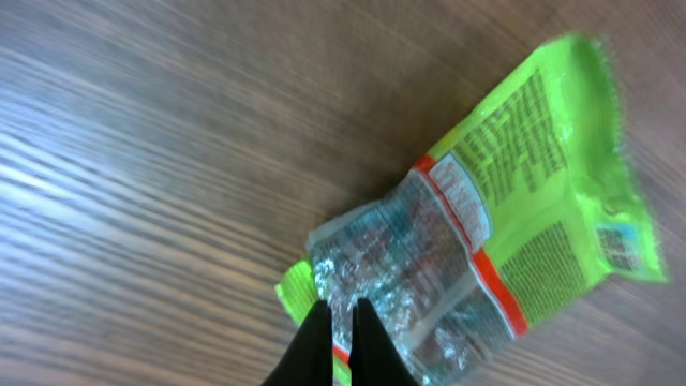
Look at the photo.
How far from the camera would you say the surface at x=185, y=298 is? 6.5 inches
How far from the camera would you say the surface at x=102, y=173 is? 5.3 inches
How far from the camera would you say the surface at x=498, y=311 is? 6.8 inches
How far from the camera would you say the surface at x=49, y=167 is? 5.2 inches
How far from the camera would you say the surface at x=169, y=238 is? 6.0 inches
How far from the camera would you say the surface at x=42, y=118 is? 4.9 inches
